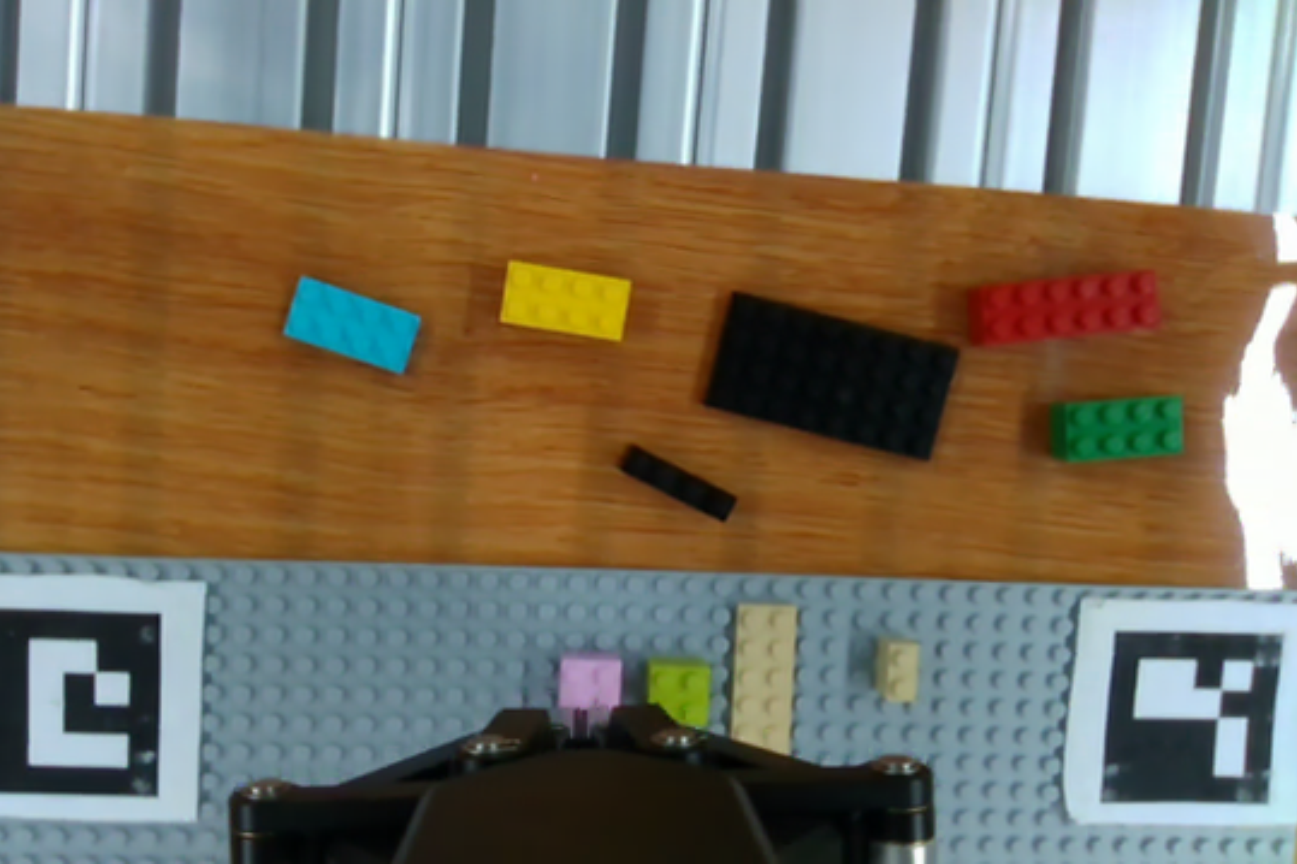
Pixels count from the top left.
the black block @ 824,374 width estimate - 3.1 centimeters
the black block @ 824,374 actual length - 6.2 centimeters
